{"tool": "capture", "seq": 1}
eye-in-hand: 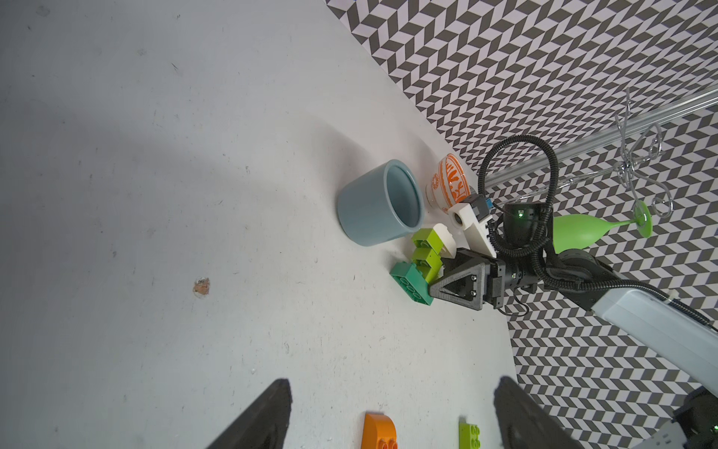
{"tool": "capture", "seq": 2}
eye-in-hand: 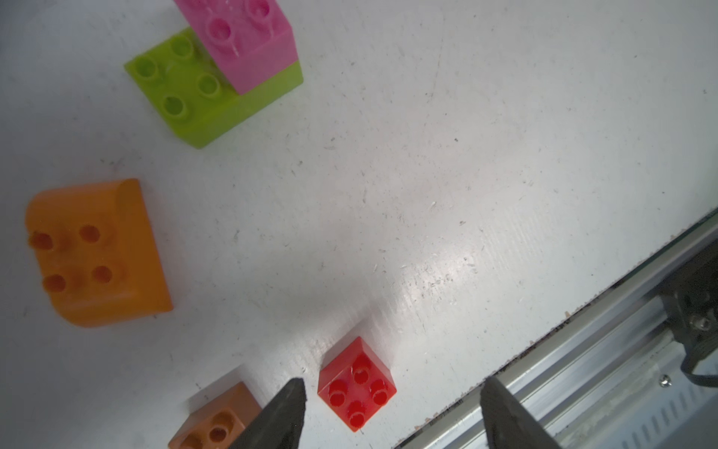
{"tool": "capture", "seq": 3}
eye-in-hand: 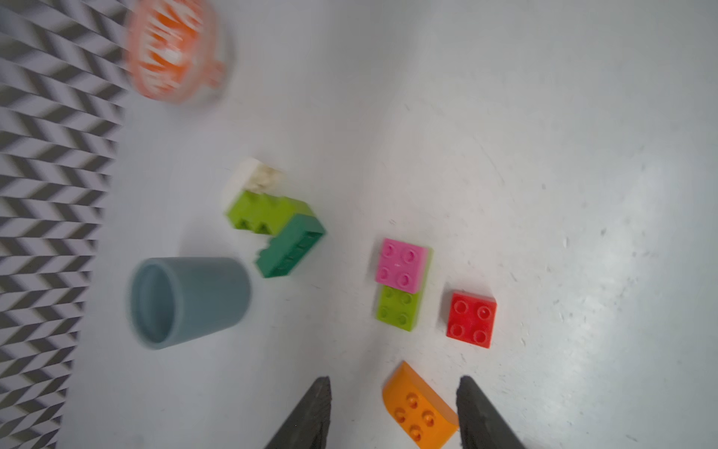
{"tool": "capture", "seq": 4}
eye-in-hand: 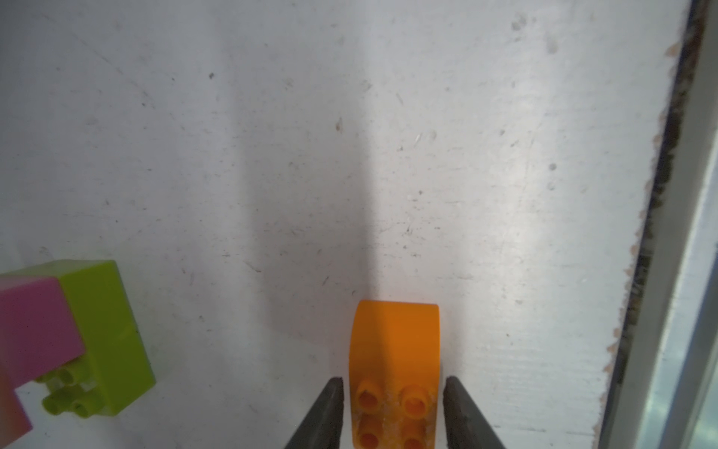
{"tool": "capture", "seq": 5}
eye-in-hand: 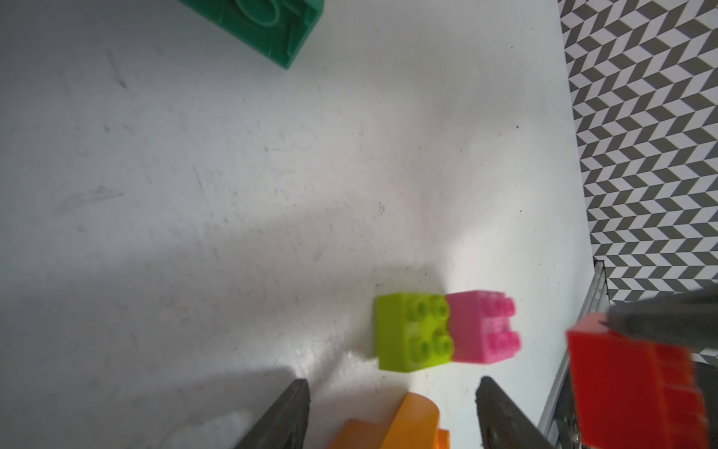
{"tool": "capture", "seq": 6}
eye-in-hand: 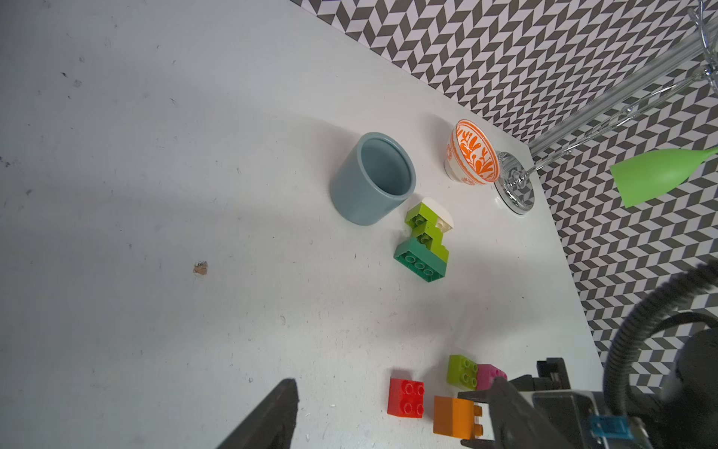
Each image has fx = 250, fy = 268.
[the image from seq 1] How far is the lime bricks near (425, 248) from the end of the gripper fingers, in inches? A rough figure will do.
Approximately 11 inches.
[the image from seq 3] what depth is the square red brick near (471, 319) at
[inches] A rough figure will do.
Approximately 7 inches.
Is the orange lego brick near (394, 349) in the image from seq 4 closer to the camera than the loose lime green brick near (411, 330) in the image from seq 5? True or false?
True.
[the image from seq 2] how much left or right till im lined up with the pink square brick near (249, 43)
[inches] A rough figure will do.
2 inches left.
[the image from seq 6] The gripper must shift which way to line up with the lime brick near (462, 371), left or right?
Right.
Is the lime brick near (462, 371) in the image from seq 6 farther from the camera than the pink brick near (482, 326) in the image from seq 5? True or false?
True.
